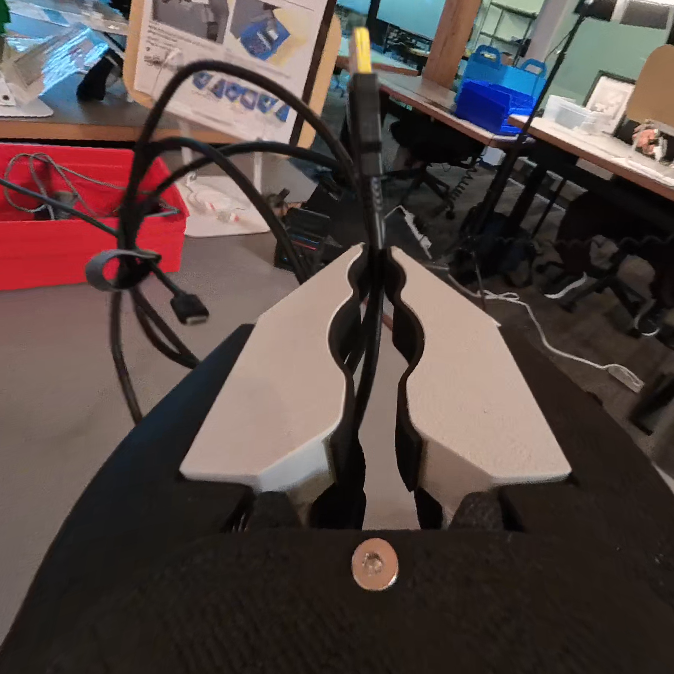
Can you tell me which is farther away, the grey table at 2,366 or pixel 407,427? The grey table at 2,366
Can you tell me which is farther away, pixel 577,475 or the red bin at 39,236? The red bin at 39,236
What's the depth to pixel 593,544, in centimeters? 5.6 cm
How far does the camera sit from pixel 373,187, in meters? 0.127 m
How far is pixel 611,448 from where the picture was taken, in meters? 0.067 m
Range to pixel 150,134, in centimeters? 22.0 cm
